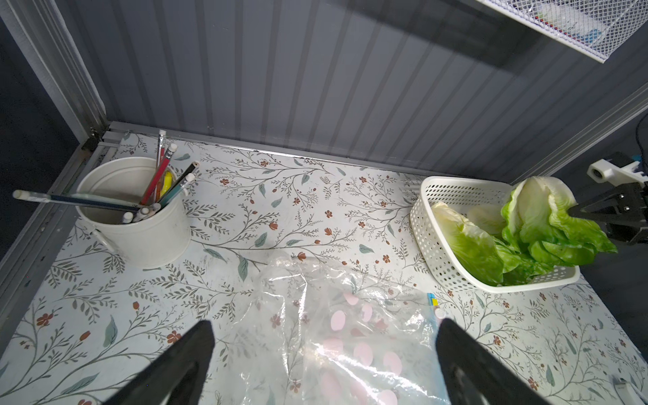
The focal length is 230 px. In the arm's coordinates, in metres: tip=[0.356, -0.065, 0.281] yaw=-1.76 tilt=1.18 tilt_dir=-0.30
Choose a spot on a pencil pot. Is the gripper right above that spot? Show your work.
Pencil pot: at (139, 224)
Spot straight below the gripper: (266, 381)
Offset right in the image ≈ -0.164 m
Offset up in the image ≈ 0.117 m
Image right, in the arm's axes = (cos(yaw), sin(yaw)) = (cos(-1.76), sin(-1.76)) = (-0.188, -0.982)
Image up, in the arm's axes = (-sin(yaw), cos(yaw)) = (0.982, -0.188)
Move = offset right * image right + offset up * image up = -0.164 * (-0.188, -0.982) + 0.117 * (0.982, -0.188) = (0.146, 0.139) m
Target = tip + move = (0.356, -0.065) + (0.146, 0.139) = (0.502, 0.074) m
Distance to move = sqrt(0.146^2 + 0.139^2) = 0.202 m
Lined up (within 0.02 m)? 0.202 >= 0.02, so no
